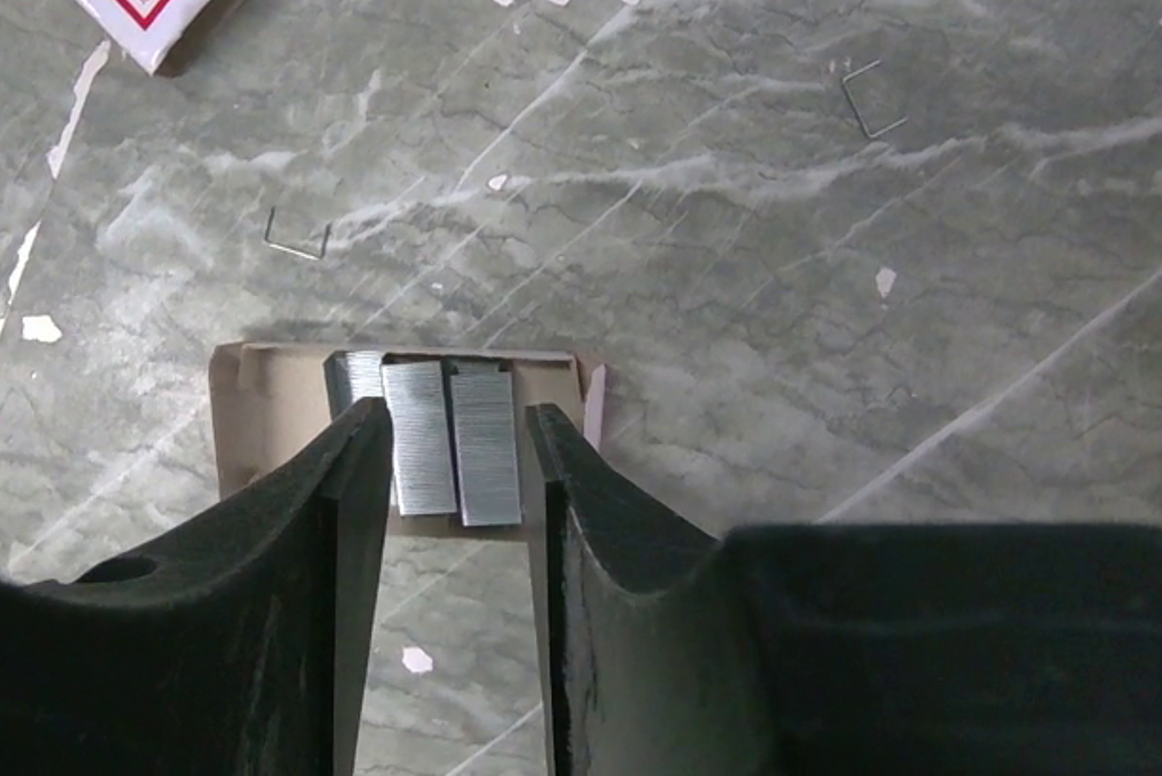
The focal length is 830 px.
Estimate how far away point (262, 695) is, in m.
0.07
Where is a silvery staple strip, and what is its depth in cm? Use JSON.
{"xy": [416, 388], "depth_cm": 17.1}
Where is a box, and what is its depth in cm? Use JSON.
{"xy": [270, 388], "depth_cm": 17.7}
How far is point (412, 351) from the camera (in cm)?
17.2
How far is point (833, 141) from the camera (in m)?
0.16
